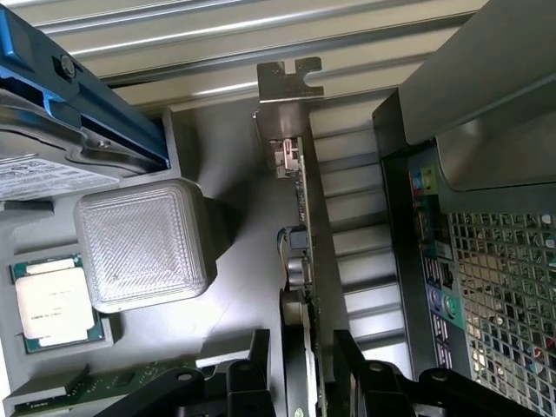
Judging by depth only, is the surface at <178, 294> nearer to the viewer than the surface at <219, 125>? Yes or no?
yes
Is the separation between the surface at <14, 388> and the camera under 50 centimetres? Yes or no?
yes
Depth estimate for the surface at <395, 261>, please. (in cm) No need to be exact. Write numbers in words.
twenty-two centimetres
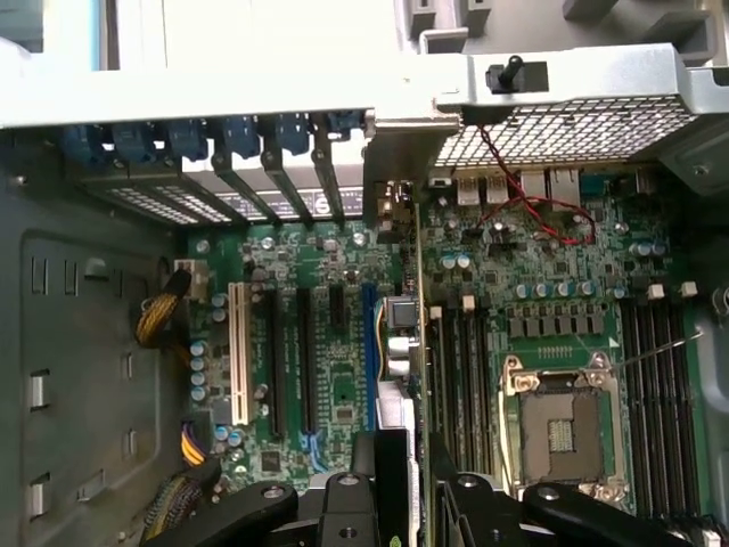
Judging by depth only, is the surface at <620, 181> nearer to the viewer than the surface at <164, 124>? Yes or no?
no
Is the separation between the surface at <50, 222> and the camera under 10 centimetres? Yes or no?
no
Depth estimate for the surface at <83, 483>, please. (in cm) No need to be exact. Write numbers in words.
nineteen centimetres
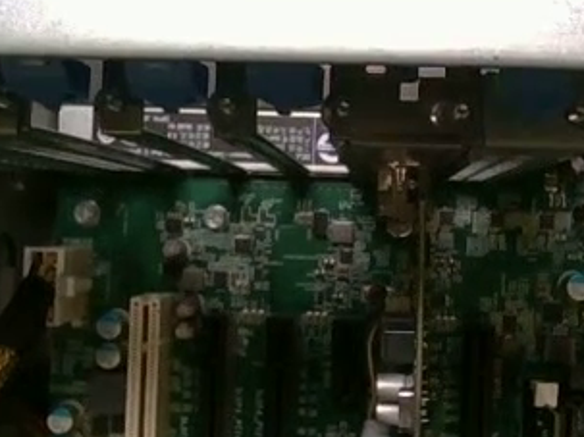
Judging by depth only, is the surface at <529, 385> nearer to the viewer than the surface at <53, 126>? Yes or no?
no
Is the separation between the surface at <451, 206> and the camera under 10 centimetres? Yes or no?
no
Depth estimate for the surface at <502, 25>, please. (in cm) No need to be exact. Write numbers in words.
nine centimetres
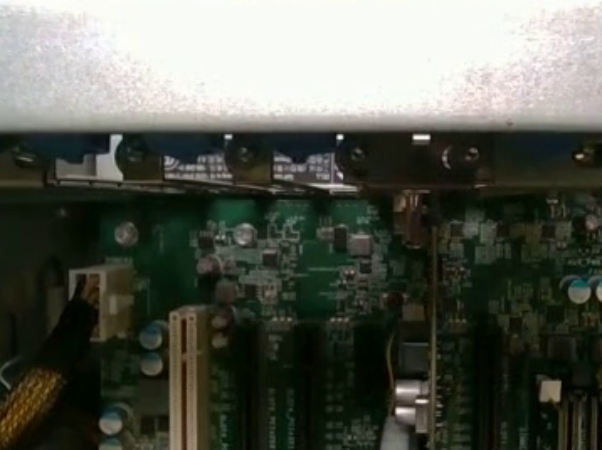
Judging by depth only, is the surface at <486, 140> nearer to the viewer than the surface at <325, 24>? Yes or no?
no
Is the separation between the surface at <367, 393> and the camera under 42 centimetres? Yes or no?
yes
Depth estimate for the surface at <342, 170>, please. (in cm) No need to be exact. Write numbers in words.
twelve centimetres
